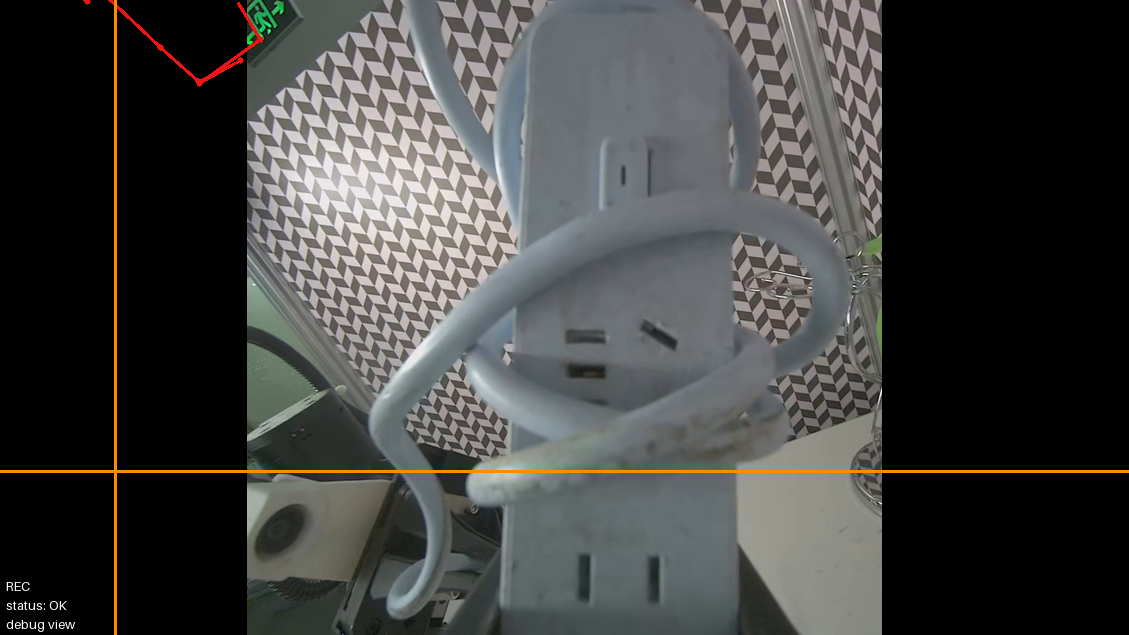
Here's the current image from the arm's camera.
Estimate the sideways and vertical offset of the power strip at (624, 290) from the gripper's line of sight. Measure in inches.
0.1 in to the right; 2.4 in up
